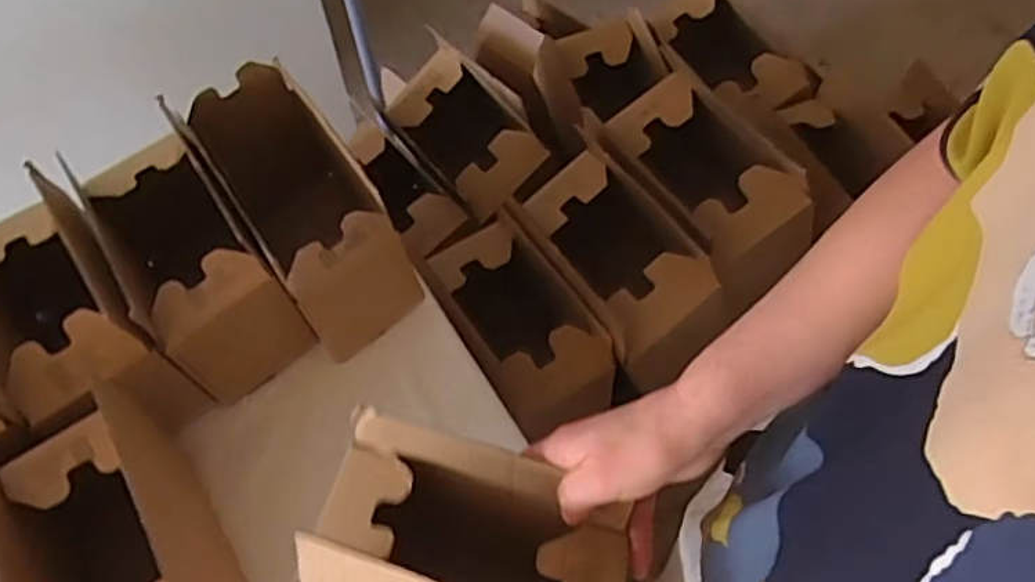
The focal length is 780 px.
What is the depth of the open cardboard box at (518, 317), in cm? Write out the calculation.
Opposite edges: (469, 231), (586, 417)
Real size: about 23.9 cm
Apparent size = sqrt((586 - 469)^2 + (417 - 231)^2) = 220 px
Distance from the camera = focal length * real size / apparent size = 780 * 23.9 / 220 = 84.7 cm
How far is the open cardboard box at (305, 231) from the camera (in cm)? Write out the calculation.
Opposite edges: (236, 74), (394, 326)
Real size: about 27.5 cm
Apparent size = sqrt((394 - 236)^2 + (326 - 74)^2) = 297 px
Distance from the camera = focal length * real size / apparent size = 780 * 27.5 / 297 = 72.2 cm
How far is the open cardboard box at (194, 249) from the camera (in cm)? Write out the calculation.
Opposite edges: (121, 162), (261, 387)
Real size: about 23.6 cm
Apparent size = sqrt((261 - 121)^2 + (387 - 162)^2) = 265 px
Distance from the camera = focal length * real size / apparent size = 780 * 23.6 / 265 = 69.5 cm
